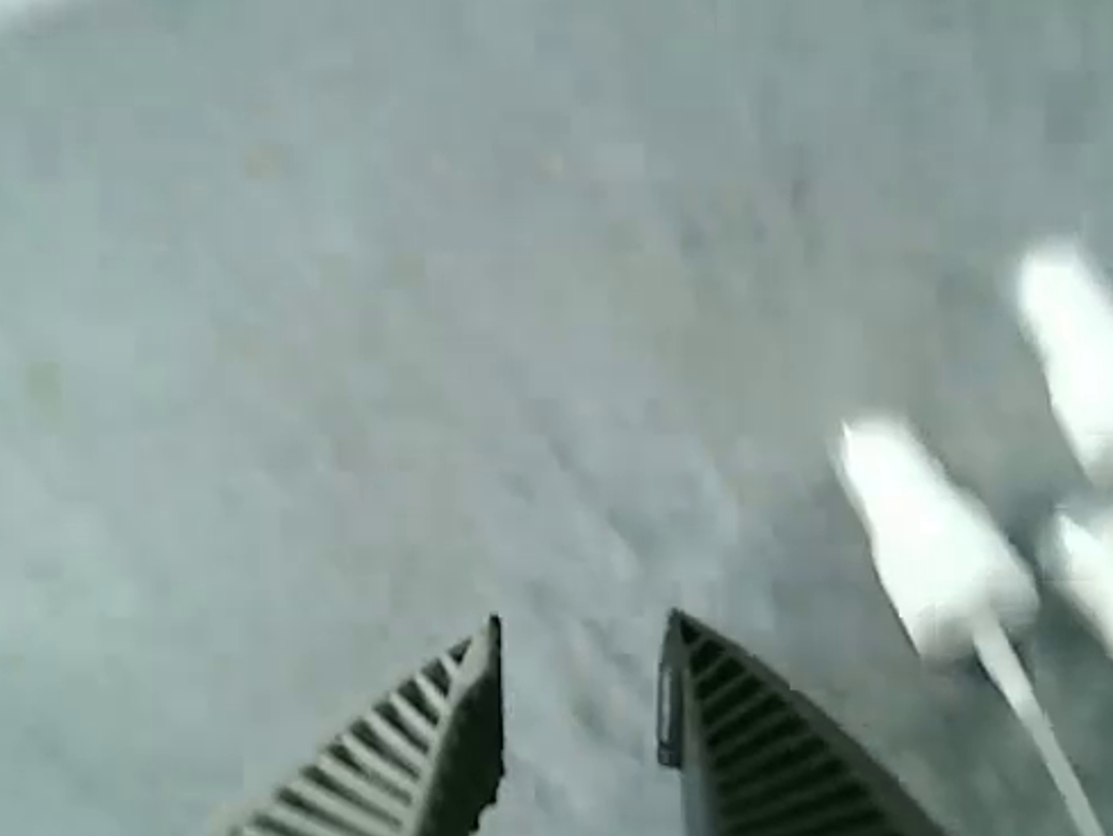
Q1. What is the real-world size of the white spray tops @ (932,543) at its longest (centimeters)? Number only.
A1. 4

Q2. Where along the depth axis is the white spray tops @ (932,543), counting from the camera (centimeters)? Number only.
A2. 18

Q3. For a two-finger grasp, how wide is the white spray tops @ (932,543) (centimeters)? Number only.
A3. 2

